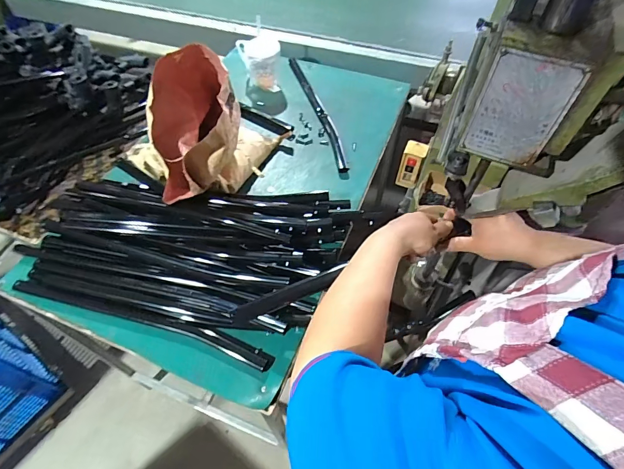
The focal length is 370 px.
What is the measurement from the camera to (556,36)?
0.307 meters

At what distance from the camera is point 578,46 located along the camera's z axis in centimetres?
29.4

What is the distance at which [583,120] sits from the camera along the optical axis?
12.65 inches

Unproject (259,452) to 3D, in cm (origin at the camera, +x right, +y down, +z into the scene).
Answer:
(-17.2, 72.0, 121.9)

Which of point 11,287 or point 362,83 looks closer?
point 11,287

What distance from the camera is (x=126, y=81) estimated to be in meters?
1.090

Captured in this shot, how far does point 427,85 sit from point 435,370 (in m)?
0.766

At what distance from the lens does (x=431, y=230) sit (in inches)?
19.34

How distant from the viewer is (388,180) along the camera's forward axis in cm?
188.8

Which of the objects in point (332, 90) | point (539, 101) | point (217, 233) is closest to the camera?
point (539, 101)

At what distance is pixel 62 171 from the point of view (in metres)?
0.918

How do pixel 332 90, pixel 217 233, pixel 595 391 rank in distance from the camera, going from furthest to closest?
1. pixel 332 90
2. pixel 217 233
3. pixel 595 391

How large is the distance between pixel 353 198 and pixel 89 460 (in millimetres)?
1318

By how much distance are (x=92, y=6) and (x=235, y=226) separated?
1332 mm

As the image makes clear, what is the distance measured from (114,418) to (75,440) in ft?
0.429

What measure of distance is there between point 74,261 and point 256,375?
0.425m

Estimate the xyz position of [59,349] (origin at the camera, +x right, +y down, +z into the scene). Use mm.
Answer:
(-1014, 462, 1481)

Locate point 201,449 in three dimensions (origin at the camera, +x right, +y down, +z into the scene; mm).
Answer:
(-372, 726, 1245)

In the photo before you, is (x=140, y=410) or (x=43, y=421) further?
(x=140, y=410)

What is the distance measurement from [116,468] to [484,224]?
4.930 ft

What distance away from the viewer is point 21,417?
1.198 metres

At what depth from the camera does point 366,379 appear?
264 mm

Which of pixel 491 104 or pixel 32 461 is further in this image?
pixel 32 461
